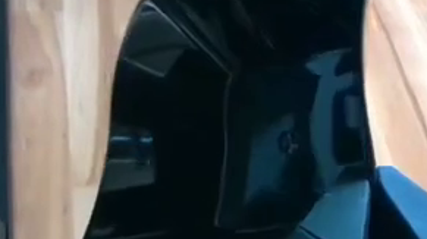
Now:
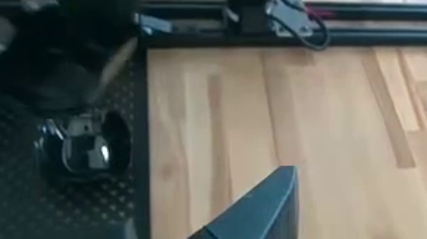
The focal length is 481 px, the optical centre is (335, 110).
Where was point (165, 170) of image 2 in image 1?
[31, 77]
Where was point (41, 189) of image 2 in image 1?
out of view
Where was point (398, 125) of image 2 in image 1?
hidden
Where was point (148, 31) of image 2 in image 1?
out of view
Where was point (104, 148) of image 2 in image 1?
out of view
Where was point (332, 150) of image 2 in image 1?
hidden
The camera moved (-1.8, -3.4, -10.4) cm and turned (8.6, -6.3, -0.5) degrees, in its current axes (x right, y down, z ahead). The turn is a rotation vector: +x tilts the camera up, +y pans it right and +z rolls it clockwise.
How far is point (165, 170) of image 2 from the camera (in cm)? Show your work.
In image 1: (31, 77)
Lens distortion: small
With the camera's turn undone = (31, 77) rotated by (-8.6, 6.3, 0.5) degrees = (100, 147)
Parallax in x = 100 - 165 = -65 px
Pixels from centre = 100 - 335 = -235 px
Depth = (focal length · move right - pixels from centre · move ahead) / parallax = (481 · (-1.8) - (-235) · (-10.4)) / (-65) = (-865.8 - 2444) / (-65) = -3309.8 / (-65) = 50.9 cm
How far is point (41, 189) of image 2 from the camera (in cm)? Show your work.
In image 1: out of view, so can't triangulate
Estimated depth ≈ 46.8 cm
